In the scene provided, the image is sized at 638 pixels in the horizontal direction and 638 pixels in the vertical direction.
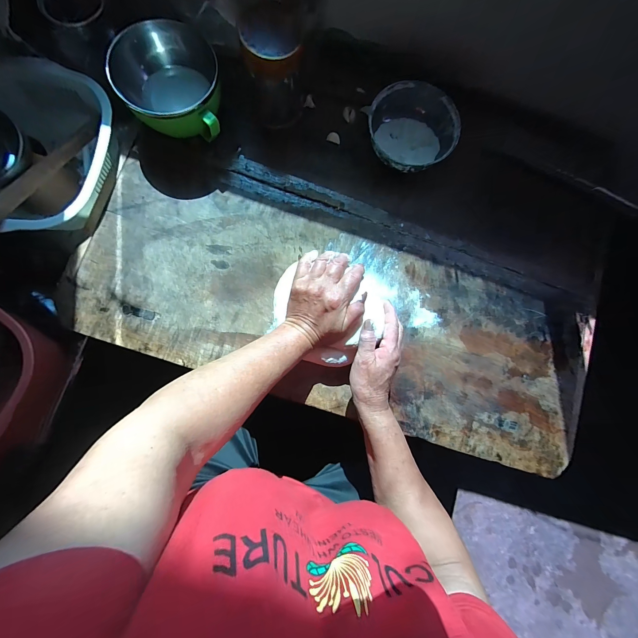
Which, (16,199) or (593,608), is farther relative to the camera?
(593,608)

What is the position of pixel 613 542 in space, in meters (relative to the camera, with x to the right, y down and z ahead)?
(1.033, 0.782, 0.991)

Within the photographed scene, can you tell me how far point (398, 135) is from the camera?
0.488m

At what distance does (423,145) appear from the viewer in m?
0.484

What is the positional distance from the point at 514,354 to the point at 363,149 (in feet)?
1.387

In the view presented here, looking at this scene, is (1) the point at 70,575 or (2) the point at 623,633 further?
(2) the point at 623,633

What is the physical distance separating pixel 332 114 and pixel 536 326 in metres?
0.499

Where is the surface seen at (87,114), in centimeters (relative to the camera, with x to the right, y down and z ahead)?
(-38.7, -34.2, 47.7)

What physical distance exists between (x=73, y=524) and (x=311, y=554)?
6.39 inches

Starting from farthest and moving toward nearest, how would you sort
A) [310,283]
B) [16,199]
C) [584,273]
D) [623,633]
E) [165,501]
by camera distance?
1. [623,633]
2. [584,273]
3. [16,199]
4. [310,283]
5. [165,501]

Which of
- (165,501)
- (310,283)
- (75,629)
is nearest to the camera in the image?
(75,629)

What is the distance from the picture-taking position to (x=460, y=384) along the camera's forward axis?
0.447 metres

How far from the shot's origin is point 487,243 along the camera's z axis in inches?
19.64

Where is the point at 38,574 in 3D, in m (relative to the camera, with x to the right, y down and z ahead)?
(-0.114, 0.104, 0.116)

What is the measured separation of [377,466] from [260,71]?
1.819 feet

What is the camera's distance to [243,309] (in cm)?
43.7

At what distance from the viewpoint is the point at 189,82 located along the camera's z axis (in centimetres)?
44.0

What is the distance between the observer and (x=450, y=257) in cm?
47.3

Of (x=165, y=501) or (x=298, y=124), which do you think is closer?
(x=165, y=501)

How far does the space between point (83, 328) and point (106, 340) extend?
39 millimetres

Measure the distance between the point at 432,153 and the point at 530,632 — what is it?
147.6 cm

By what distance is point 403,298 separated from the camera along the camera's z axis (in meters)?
0.457

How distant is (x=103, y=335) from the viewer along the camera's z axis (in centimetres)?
41.8
